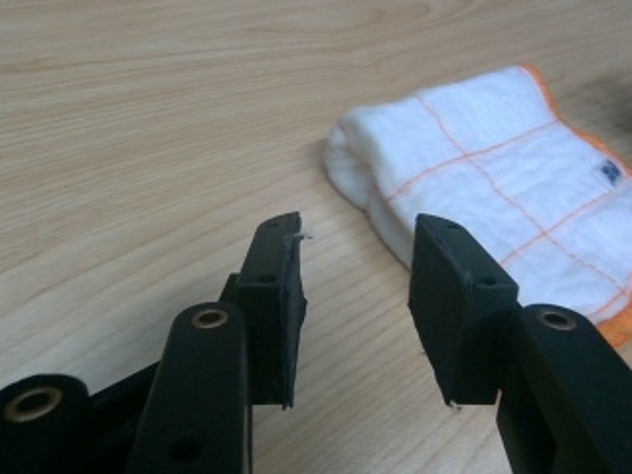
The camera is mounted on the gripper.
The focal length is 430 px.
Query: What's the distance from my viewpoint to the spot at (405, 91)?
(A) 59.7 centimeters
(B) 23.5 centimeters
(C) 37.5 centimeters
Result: (B)
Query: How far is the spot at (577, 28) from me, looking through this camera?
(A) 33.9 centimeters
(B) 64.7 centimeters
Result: (A)
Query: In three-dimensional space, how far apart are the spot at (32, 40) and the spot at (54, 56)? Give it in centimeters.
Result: 1.4 centimeters
